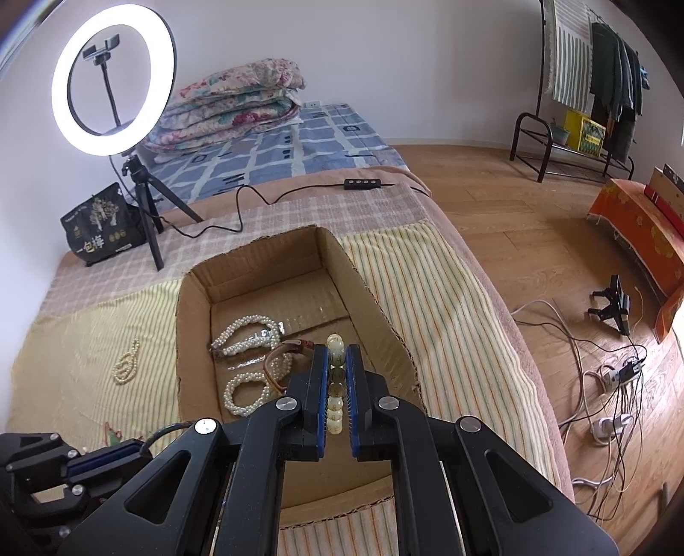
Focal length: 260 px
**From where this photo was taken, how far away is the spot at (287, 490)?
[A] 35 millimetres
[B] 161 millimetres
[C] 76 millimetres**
B

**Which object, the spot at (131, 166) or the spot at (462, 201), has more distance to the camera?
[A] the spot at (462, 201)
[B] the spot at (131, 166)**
A

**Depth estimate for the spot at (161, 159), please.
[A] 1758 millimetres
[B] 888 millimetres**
B

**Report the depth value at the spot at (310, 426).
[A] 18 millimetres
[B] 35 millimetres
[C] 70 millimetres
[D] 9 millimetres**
C

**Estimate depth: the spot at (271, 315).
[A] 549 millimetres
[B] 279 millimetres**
B

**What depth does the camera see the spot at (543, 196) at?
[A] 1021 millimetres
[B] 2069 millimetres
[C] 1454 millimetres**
A

